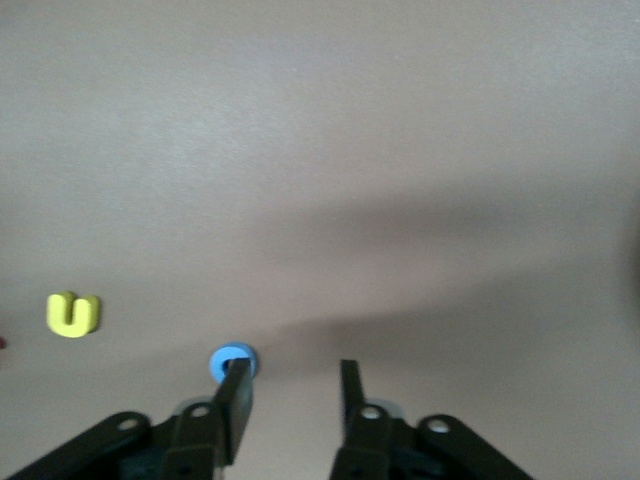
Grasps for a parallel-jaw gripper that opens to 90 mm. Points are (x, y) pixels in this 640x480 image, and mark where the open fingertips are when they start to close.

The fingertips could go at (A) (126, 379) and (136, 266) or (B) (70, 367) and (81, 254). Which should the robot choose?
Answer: B

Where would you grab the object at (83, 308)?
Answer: [[37, 305], [116, 320]]

